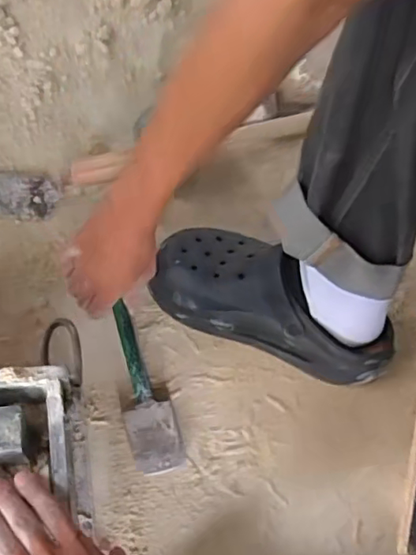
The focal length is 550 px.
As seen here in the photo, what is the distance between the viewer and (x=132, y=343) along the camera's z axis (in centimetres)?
59.4

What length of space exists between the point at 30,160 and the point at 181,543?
0.52 meters

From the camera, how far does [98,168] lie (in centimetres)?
67.2

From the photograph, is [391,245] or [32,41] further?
[32,41]

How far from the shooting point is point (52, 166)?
755 mm

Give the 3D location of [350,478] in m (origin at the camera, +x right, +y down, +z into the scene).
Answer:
(0.145, 0.211, 0.576)

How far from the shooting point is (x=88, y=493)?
1.699 ft

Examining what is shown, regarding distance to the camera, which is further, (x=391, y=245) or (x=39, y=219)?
(x=39, y=219)

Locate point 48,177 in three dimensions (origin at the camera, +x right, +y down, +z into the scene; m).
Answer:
(-0.212, -0.128, 0.738)

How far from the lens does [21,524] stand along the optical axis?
0.37 meters

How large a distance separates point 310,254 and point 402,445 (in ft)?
0.78

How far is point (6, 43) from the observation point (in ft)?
2.77

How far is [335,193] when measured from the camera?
516mm

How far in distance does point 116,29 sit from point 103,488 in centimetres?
69.0

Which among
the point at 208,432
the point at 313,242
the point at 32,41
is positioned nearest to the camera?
the point at 313,242

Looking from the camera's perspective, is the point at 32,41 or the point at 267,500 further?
the point at 32,41

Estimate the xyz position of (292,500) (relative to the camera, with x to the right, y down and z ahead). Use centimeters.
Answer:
(8.6, 22.9, 55.8)

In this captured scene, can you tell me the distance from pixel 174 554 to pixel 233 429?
14.2 centimetres

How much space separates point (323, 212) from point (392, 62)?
118mm

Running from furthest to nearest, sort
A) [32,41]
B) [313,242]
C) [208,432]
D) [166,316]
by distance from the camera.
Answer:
[32,41] > [166,316] > [208,432] > [313,242]

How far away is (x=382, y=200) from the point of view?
0.52 meters

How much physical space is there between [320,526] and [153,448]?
18.4 cm

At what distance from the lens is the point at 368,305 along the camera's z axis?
1.901 feet
